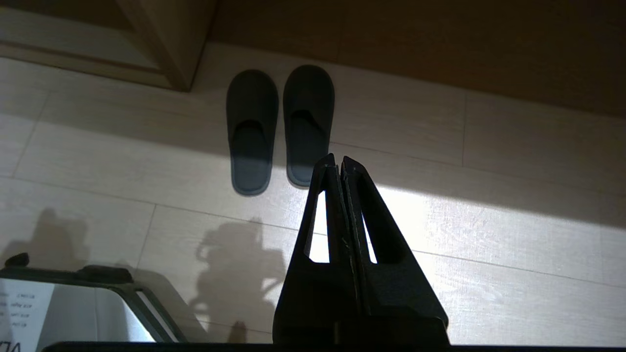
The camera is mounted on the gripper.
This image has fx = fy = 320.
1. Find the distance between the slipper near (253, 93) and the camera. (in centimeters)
64.6 cm
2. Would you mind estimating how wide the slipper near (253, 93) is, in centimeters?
9.7 cm
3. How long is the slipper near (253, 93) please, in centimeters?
26.9 cm
